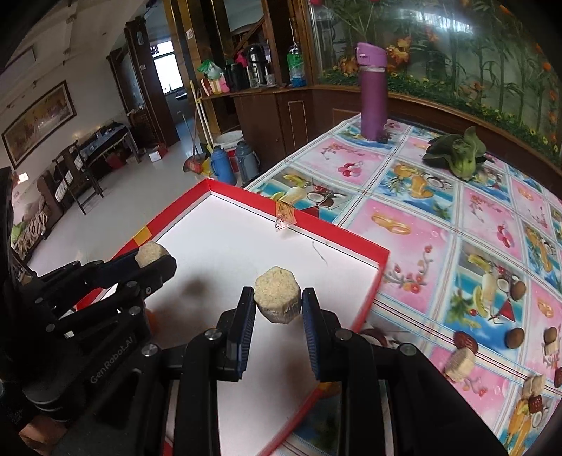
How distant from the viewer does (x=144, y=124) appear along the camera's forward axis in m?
2.899

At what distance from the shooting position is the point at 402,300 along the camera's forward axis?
0.176 meters

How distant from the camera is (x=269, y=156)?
5.302 ft

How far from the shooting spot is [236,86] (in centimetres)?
130.1

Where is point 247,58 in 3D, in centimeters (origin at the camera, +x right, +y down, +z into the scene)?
(-24.2, -141.5, 126.4)

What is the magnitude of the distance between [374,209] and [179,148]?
325.9 centimetres

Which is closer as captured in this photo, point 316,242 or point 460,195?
point 316,242

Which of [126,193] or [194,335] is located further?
[126,193]

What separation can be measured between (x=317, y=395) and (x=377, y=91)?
1.612 ft

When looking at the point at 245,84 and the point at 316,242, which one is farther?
the point at 245,84

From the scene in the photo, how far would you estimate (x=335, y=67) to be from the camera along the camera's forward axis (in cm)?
101.3

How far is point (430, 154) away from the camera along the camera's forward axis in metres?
0.305

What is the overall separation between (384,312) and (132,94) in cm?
485.4

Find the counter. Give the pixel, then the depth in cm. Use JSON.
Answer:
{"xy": [439, 228], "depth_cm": 22.2}

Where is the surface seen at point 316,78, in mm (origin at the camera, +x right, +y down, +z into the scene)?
(248, -1033, 1113)

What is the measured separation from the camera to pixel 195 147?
2.051 metres

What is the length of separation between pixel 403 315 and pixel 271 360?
0.124 meters

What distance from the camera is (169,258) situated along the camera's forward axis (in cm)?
14.5
